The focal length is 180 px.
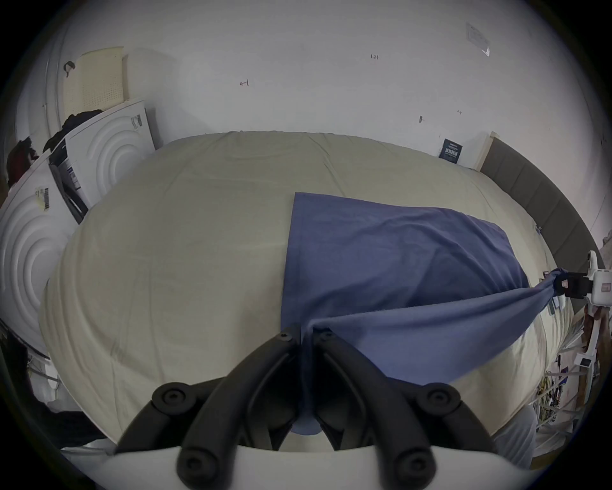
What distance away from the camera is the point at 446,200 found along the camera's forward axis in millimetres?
428

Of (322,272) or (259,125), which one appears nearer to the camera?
(322,272)

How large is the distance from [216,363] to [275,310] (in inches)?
3.79

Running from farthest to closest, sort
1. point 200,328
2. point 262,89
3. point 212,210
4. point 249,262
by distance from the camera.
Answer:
point 262,89
point 212,210
point 249,262
point 200,328

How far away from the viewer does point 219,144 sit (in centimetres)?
61.5

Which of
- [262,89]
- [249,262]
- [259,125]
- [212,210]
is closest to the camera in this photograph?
[249,262]

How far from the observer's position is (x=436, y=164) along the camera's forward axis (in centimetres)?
67.1

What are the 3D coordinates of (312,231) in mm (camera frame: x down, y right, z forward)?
(-23, 10, 286)

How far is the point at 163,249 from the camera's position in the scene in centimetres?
25.4

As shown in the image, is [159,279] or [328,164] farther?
[328,164]

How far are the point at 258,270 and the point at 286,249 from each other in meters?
0.054

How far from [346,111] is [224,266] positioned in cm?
95.7

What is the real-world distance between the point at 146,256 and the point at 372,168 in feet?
1.999

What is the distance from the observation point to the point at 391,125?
79.4cm

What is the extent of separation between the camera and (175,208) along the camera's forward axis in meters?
0.325

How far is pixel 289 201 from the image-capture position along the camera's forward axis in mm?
351

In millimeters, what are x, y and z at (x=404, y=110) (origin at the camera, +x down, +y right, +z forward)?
(-738, 536, 713)

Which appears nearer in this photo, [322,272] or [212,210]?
[322,272]

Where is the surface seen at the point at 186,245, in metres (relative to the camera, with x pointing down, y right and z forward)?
(-0.001, -0.200, 0.263)

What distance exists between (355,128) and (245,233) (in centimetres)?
90.0

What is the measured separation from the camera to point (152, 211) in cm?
31.9

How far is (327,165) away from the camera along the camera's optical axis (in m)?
0.482

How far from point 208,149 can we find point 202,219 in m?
0.457
